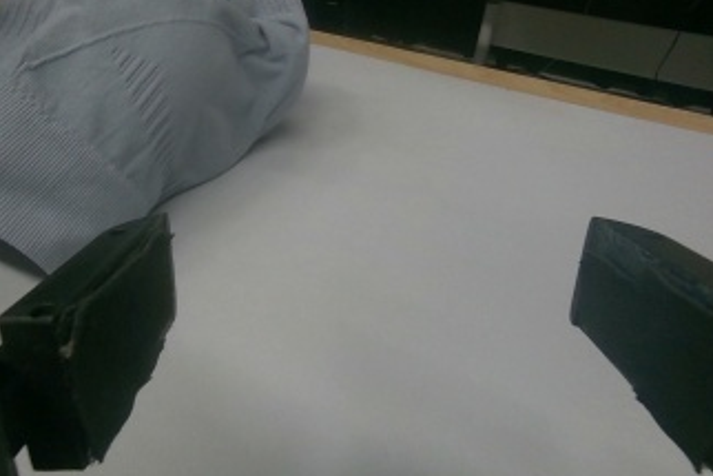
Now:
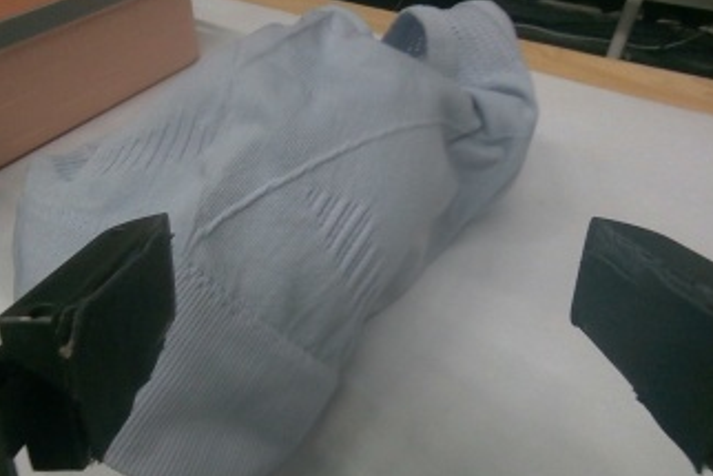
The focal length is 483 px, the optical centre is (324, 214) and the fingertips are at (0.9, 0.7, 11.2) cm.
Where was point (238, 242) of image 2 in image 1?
[57, 78]
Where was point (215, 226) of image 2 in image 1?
[39, 64]
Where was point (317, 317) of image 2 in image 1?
[119, 137]
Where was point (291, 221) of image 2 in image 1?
[99, 67]
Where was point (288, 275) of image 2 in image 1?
[95, 103]
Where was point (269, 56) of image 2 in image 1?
out of view
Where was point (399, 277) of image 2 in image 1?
[197, 140]
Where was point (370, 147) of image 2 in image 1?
[161, 27]
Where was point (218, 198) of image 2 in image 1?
[42, 45]
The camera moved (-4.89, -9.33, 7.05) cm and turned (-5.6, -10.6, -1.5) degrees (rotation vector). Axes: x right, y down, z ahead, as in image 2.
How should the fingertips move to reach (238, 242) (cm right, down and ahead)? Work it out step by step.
Same point in image 1: (57, 78)
Lens distortion: small
With the camera's turn undone = (57, 78) rotated by (5.6, 10.6, 1.5) degrees = (162, 33)
Disparity in y = 33 − 242 = -209 px
Pixels from centre = 33 − 214 = -181 px
Depth = (focal length × move down − pixels from centre × move ahead) ÷ disparity = (483 × (-9.33) − (-181) × 7.05) ÷ (-209) = (-4506.39 − (-1276.05)) ÷ (-209) = -3230.34 ÷ (-209) = 15.5 cm
Right of the camera = (x − centre x) × depth ÷ focal length = (238 − 324) × 15.5 ÷ 483 = -2.8 cm
Down from the camera = (y − centre y) × depth ÷ focal length = (242 − 214) × 15.5 ÷ 483 = 0.9 cm
From the fingertips = (right, down, depth) − fingertips = (-2.8, 0.9, 15.5) − (0.9, 0.7, 11.2) = (-3.7, 0.2, 4.3) cm
Between the fingers? no
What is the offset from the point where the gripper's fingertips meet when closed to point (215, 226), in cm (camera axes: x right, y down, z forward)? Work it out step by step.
Same point in image 1: (39, 64)
Lens distortion: small
With the camera's turn undone = (39, 64) rotated by (5.6, 10.6, 1.5) degrees = (146, 20)
Disparity in y = 20 − 226 = -206 px
Pixels from centre = 20 − 214 = -194 px
Depth = (focal length × move down − pixels from centre × move ahead) ÷ disparity = (483 × (-9.33) − (-194) × 7.05) ÷ (-206) = (-4506.39 − (-1367.7)) ÷ (-206) = -3138.69 ÷ (-206) = 15.2 cm
Right of the camera = (x − centre x) × depth ÷ focal length = (215 − 324) × 15.2 ÷ 483 = -3.4 cm
Down from the camera = (y − centre y) × depth ÷ focal length = (226 − 214) × 15.2 ÷ 483 = 0.4 cm
From the fingertips = (right, down, depth) − fingertips = (-3.4, 0.4, 15.2) − (0.9, 0.7, 11.2) = (-4.3, -0.3, 4.0) cm
Between the fingers? no
